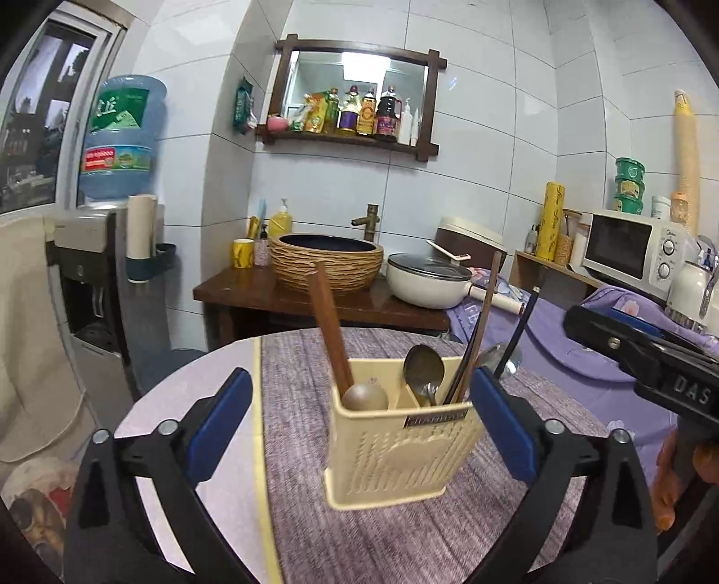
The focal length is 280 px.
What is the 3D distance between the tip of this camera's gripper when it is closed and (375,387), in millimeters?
72

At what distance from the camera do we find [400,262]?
0.846 m

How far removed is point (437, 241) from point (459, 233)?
12.8cm

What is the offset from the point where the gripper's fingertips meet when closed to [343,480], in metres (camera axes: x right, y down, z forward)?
(-0.014, 0.133, 0.070)

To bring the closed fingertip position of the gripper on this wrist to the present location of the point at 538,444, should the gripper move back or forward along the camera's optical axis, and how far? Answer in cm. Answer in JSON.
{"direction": "back", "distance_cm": 7.2}

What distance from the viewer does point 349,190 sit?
112.3 cm

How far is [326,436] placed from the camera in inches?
12.64

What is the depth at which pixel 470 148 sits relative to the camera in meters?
1.071

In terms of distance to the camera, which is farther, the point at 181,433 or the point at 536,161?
the point at 536,161

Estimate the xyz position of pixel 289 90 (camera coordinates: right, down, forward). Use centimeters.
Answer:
(-31.5, -90.0, 98.2)

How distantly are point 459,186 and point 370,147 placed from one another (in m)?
0.429

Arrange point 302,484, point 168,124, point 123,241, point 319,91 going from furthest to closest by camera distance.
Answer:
point 319,91 > point 168,124 > point 123,241 > point 302,484

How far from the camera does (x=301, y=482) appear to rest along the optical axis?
9.67 inches

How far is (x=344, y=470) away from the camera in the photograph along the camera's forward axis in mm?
194

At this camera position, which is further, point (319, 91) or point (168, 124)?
point (319, 91)

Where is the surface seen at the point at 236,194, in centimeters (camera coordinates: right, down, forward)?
(-48.4, -37.5, 96.9)

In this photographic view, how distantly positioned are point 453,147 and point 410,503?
126.5 centimetres

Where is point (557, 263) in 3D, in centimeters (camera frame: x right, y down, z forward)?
(88.6, -11.9, 100.4)

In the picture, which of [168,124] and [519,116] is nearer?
[168,124]

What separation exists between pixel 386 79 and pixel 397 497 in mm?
1387

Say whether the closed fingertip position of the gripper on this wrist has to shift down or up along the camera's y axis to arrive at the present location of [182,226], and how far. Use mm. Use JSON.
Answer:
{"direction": "up", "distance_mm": 240}

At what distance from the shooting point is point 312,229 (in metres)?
1.166

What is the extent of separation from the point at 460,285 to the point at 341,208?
0.618m

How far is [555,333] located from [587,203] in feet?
2.327

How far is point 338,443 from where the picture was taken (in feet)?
0.601

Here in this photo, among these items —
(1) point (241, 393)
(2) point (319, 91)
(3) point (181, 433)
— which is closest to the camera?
(3) point (181, 433)

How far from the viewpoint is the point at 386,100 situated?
0.911 m
